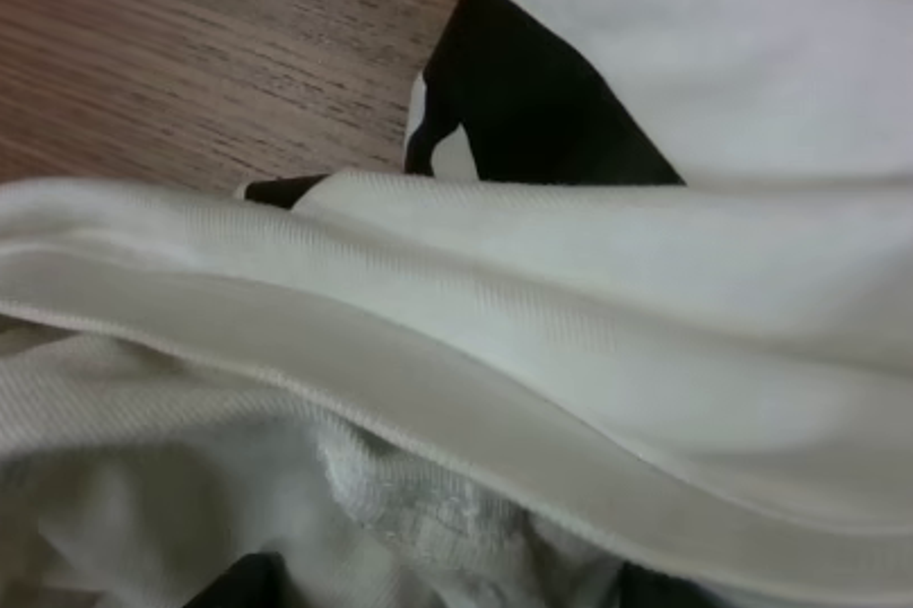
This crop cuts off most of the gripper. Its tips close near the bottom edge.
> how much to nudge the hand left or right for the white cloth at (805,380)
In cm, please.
right 3.6
